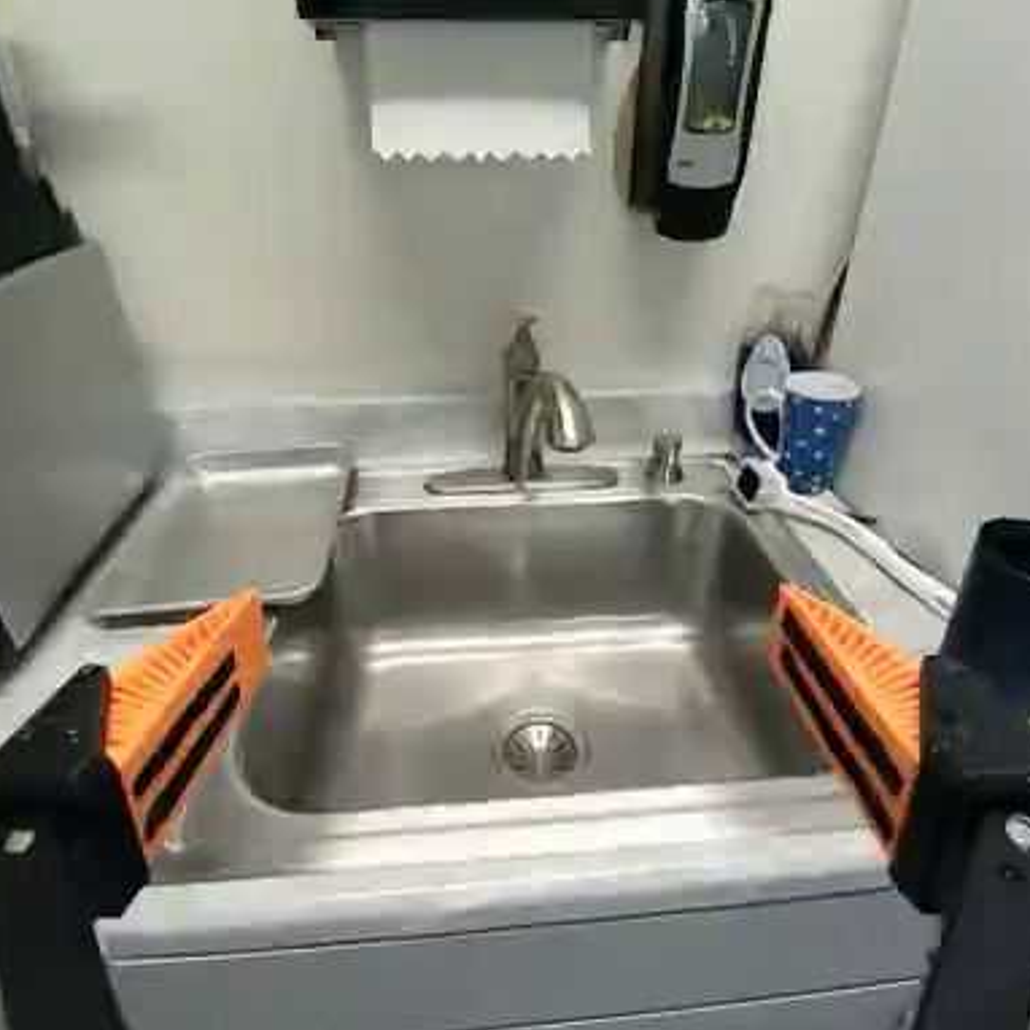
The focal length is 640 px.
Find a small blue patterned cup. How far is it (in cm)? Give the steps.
Position in the image: (821, 403)
Edge pixels: (780, 422), (847, 442)
Span in pixels = √((847 - 780)² + (442 - 422)²) = 70 px
Real span ≈ 8.2 cm
Depth = focal length × real span / span in pixels = 640 × 8.2 / 70 = 75.0 cm
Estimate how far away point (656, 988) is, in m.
0.503
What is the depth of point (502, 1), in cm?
51.9
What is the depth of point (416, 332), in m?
0.870
